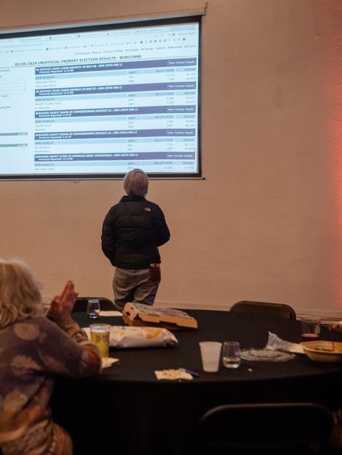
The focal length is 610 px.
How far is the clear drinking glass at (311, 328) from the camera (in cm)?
268.8
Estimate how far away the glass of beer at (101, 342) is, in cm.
232.4
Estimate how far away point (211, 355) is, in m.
2.121
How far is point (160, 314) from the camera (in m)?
2.771
